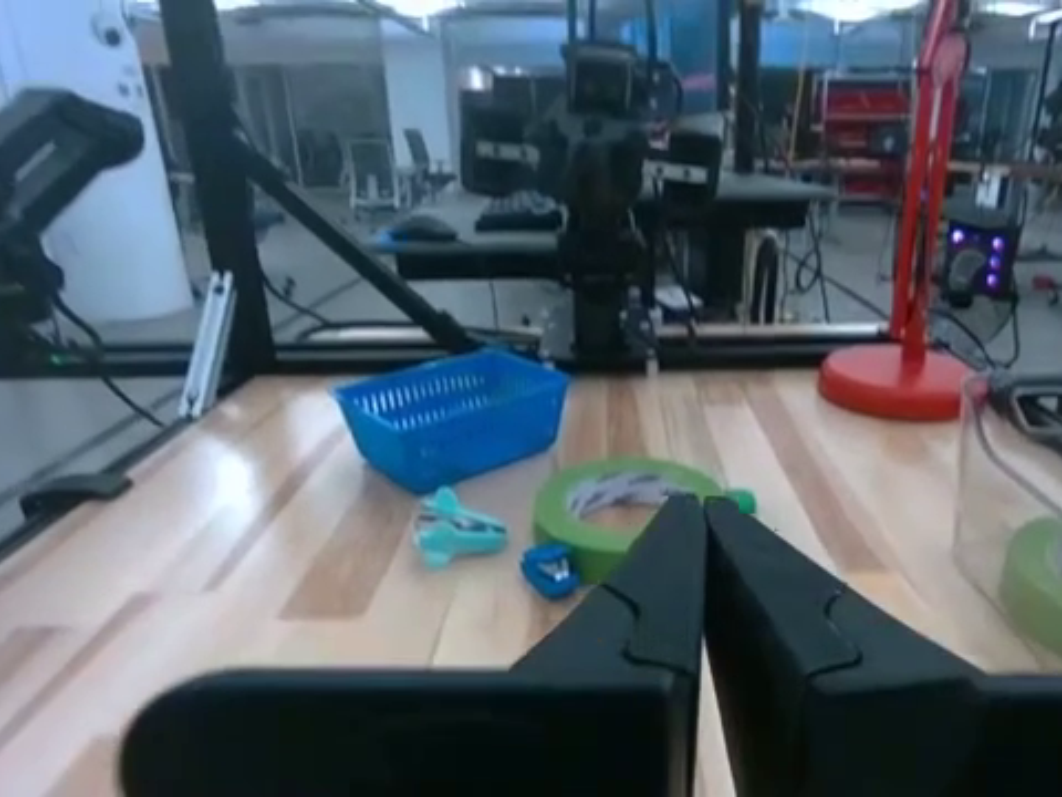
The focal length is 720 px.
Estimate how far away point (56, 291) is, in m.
0.738
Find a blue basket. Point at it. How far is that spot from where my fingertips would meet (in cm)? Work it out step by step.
Where the fingertips would meet: pixel (707, 526), depth ≈ 10.9 cm
Blue basket: pixel (503, 406), depth ≈ 51.8 cm
Ahead = object depth - fingertip depth = 51.8 - 10.9 = 40.9 cm
Right of the fingertips ≈ -10.7 cm
Down from the fingertips ≈ -1.7 cm
Total distance = √(ahead² + right² + down²) = √(40.9² + (-10.7)² + (-1.7)²) = 42.3 cm
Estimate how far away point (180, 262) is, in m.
3.706
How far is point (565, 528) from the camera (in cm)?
41.9
